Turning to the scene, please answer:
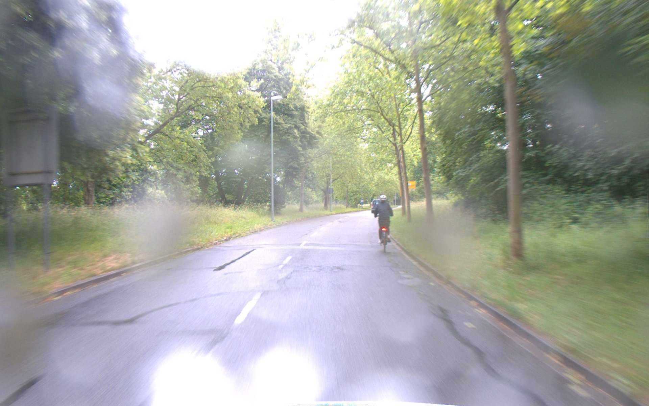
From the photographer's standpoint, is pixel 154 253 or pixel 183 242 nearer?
pixel 154 253

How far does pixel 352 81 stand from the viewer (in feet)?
94.1

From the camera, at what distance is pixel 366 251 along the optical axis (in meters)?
18.1

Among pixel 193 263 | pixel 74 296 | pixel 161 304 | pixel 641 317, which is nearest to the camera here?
pixel 641 317

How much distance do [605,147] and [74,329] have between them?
18.1m

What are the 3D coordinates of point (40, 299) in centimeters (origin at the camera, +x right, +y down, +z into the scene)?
(-475, 157, 895)

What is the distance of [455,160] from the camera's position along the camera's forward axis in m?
30.8

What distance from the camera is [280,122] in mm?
48078

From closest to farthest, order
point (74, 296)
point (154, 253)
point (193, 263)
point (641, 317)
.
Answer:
point (641, 317), point (74, 296), point (193, 263), point (154, 253)

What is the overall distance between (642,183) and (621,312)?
13721mm

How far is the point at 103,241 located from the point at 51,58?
9101 mm

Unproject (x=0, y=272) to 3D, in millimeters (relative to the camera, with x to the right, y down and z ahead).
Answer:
(-6720, 1407, 11131)

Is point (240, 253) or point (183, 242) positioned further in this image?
point (183, 242)

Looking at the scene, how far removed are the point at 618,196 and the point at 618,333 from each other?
15211 millimetres

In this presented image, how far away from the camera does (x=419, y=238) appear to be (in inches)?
767

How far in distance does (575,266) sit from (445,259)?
307 cm

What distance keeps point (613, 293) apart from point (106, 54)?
421 inches

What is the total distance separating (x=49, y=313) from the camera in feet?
26.7

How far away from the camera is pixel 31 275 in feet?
35.2

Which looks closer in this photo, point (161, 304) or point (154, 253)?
point (161, 304)

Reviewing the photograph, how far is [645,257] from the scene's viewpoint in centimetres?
1000

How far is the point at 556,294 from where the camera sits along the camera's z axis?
328 inches

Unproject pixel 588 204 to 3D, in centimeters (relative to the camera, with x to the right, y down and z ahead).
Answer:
(904, 17, 1906)
